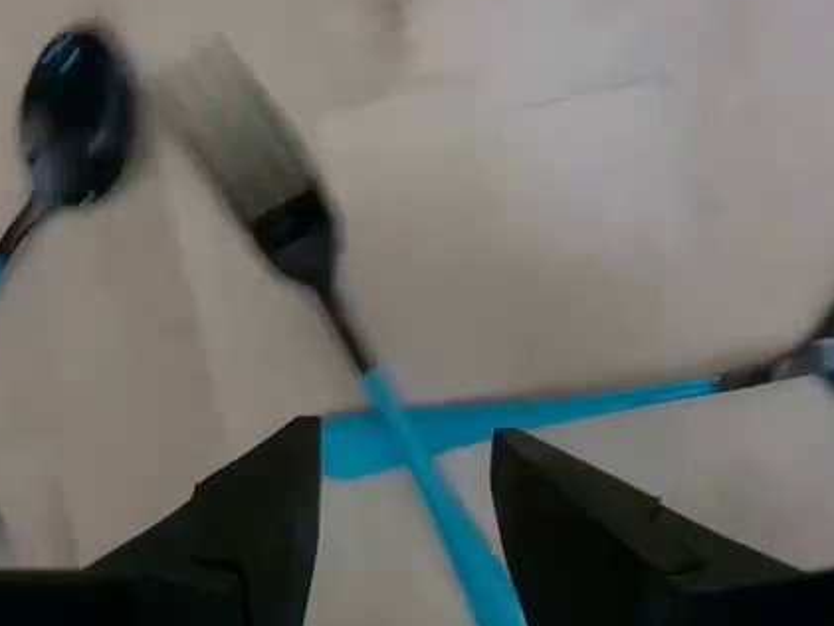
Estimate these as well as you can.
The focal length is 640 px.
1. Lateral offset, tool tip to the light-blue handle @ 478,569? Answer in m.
Right 0.027 m
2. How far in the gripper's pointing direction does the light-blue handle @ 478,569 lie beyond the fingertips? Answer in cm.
Approximately 5.8 cm
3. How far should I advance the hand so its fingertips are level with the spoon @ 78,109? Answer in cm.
Approximately 8.5 cm
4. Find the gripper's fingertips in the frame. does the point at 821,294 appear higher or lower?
Higher
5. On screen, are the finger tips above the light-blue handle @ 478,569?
Yes
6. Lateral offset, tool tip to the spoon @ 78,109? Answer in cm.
Left 8.4 cm
